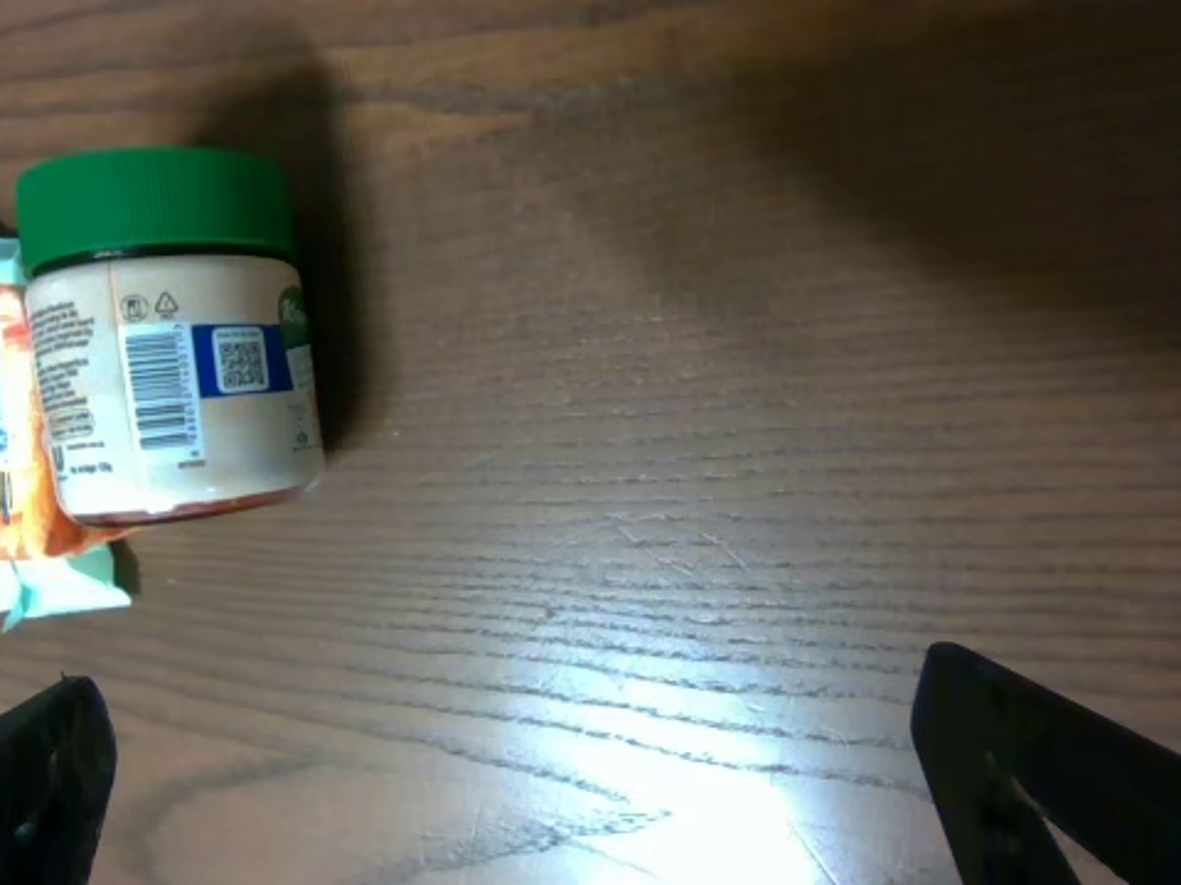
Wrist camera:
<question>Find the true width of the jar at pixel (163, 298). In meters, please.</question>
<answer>0.062</answer>
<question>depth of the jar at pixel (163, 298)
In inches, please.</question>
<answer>7.1</answer>
